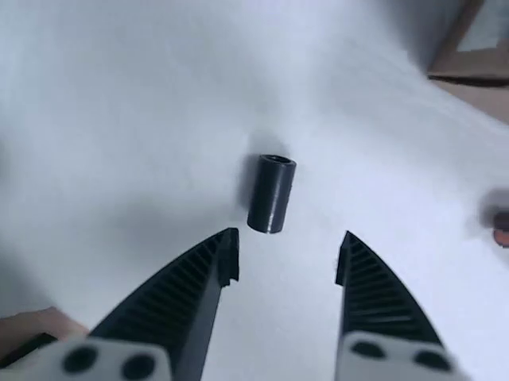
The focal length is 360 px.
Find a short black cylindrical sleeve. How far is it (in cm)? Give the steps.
Pixel: (271, 194)
Opposite edges: (262, 233), (278, 156)
Size in the image = √((278 − 262)² + (233 − 156)²) = 79 px
Physical size ≈ 3.6 cm
Depth = focal length × physical size ÷ size in the image = 360 × 3.6 ÷ 79 = 16.4 cm
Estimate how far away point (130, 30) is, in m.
0.157
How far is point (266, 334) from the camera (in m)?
0.199
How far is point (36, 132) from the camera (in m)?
0.174
